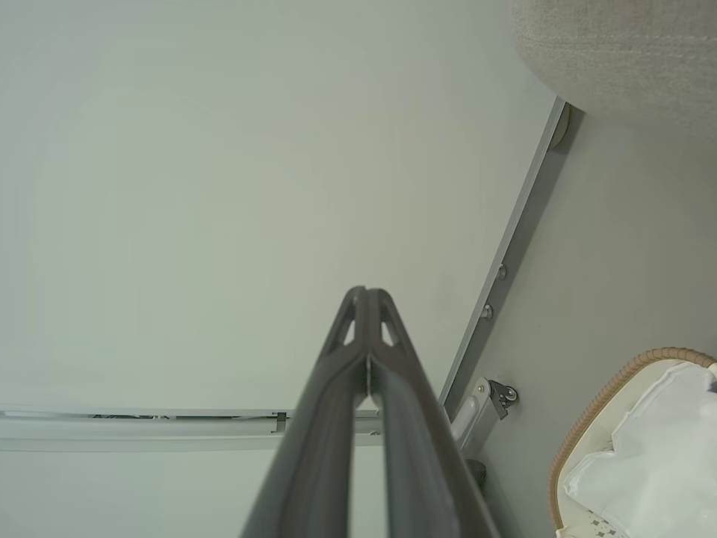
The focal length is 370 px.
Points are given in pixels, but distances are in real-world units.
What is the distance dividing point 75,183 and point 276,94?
14.11 inches

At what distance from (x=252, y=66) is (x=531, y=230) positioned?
60.5cm

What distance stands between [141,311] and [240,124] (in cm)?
41.7

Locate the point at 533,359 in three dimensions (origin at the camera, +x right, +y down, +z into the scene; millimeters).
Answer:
(349, 180, 729)

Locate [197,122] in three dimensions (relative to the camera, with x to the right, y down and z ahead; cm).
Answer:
(-25.0, -22.7, 56.0)

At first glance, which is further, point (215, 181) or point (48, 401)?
point (48, 401)

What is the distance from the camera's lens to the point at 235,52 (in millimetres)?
520

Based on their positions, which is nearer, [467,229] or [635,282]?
[635,282]

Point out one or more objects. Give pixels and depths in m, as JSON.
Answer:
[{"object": "basket", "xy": [594, 419], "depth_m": 0.414}]

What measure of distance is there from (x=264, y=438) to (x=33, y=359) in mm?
502

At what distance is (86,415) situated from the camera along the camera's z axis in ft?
2.667

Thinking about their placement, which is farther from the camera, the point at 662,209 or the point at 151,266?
the point at 151,266

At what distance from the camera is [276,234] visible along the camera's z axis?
26.31 inches

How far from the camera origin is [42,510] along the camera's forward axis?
0.587 meters

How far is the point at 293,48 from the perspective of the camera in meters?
0.526

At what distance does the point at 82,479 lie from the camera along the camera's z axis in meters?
0.644

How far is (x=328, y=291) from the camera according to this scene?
0.745 metres

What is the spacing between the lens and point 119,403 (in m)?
0.820
